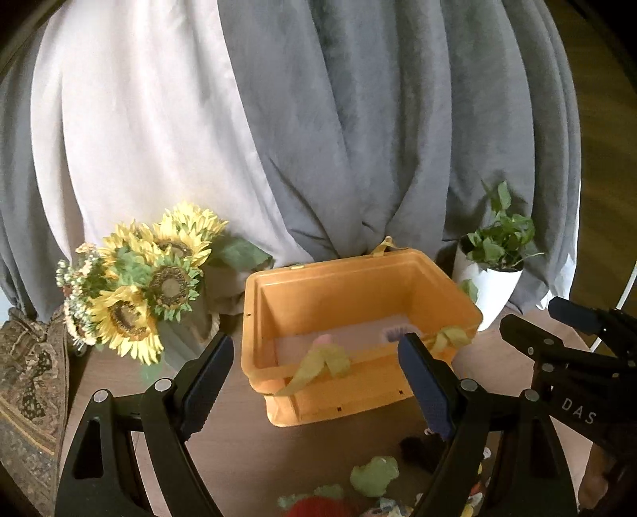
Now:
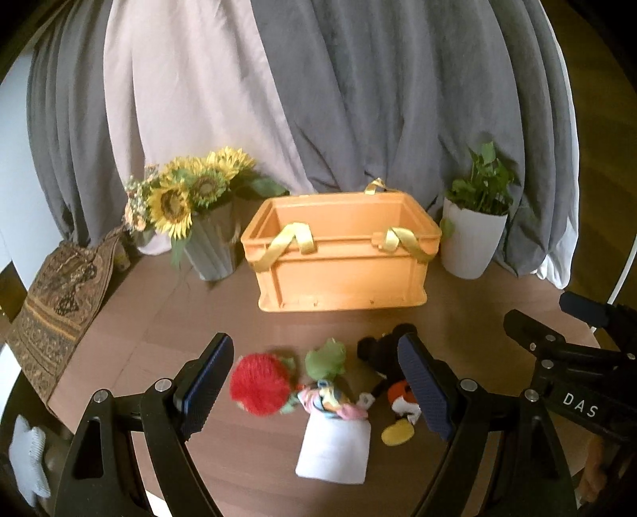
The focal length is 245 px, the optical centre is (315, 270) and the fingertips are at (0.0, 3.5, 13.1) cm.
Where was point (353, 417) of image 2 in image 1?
out of view
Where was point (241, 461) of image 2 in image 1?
out of view
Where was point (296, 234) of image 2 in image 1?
[326, 360]
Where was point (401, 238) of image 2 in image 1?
[451, 339]
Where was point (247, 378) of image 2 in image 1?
out of view
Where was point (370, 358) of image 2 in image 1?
[417, 460]
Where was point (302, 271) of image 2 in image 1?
[325, 386]
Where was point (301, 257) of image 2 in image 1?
[328, 378]
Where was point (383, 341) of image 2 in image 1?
[429, 440]
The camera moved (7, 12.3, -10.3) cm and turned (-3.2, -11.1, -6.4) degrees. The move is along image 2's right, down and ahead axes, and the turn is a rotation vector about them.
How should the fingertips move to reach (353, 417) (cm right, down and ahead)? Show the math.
Same point in image 1: out of view, so can't triangulate
Estimated depth ≈ 23.9 cm
Right of the camera ≈ 4.3 cm
Down from the camera ≈ 16.7 cm
Offset = (right, down, depth) - fingertips = (4.3, 16.7, 23.9) - (0.0, 3.5, 13.1) = (4.3, 13.2, 10.8) cm
Between the fingers? no
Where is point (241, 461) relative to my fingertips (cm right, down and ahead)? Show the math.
Same point in image 1: out of view, so can't triangulate
Estimated depth ≈ 21.1 cm
Right of the camera ≈ -8.6 cm
Down from the camera ≈ 22.3 cm
Offset = (right, down, depth) - fingertips = (-8.6, 22.3, 21.1) - (0.0, 3.5, 13.1) = (-8.6, 18.8, 8.0) cm
Between the fingers? no
